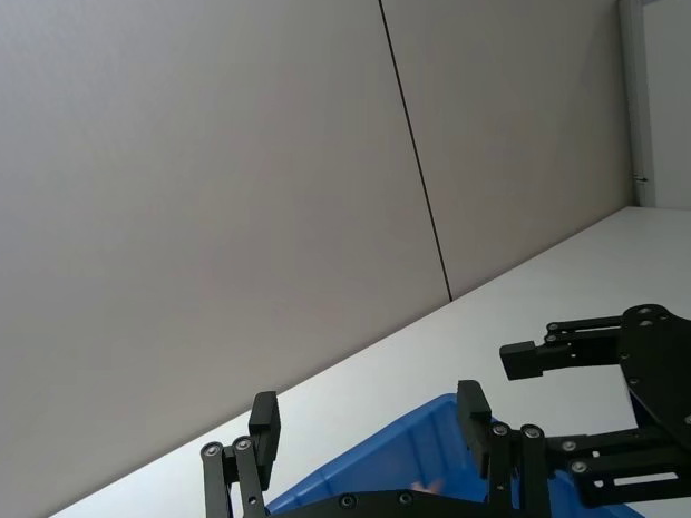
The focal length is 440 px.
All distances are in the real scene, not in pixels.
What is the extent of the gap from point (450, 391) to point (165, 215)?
353 millimetres

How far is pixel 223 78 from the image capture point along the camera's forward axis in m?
0.466

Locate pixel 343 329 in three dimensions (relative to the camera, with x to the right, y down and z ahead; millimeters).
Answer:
(-2, 92, 580)

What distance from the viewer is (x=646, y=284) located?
0.542m

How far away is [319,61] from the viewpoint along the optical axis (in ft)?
1.672

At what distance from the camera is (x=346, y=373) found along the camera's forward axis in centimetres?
54.7

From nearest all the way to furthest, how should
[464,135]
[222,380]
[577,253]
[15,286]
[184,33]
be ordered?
[15,286], [184,33], [222,380], [464,135], [577,253]

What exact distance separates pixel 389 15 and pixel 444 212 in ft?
0.868

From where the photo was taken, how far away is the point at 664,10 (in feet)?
2.029

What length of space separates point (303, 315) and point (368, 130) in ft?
0.806

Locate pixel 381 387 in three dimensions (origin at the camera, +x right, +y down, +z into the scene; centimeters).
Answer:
(4.1, 14.6, 50.3)

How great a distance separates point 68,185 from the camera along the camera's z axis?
1.362 ft

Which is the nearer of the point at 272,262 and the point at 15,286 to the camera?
the point at 15,286

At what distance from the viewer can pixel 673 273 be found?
0.545m

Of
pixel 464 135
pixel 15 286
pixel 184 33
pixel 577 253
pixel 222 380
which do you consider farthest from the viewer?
pixel 577 253

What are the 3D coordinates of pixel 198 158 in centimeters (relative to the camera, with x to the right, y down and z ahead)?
(-15.7, -10.7, 46.7)

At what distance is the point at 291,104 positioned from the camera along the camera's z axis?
50.3 cm

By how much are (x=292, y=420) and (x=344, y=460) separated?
187 millimetres

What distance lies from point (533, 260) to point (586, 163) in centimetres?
18.9

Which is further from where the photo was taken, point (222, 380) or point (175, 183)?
point (222, 380)

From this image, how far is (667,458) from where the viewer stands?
14.5cm

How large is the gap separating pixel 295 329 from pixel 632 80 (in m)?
0.654

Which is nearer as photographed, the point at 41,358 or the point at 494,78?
the point at 41,358
